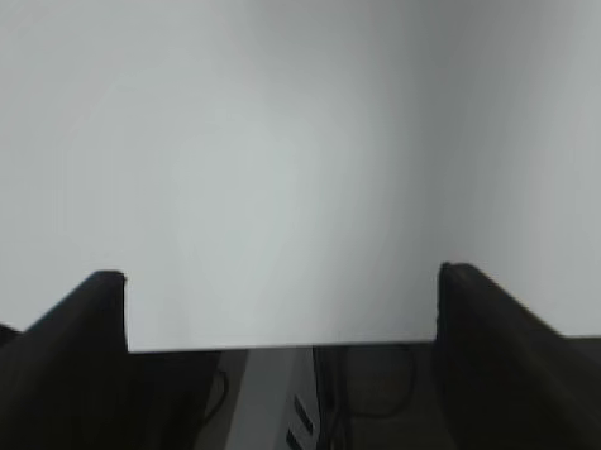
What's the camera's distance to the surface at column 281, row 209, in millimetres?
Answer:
287 millimetres
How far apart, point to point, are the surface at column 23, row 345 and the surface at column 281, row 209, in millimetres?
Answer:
201 millimetres
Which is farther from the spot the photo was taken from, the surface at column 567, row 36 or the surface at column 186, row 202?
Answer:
the surface at column 186, row 202
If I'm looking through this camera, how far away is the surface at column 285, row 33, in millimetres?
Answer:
256 millimetres
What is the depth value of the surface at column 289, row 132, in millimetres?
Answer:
272 millimetres
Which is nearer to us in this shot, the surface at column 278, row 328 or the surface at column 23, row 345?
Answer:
the surface at column 23, row 345
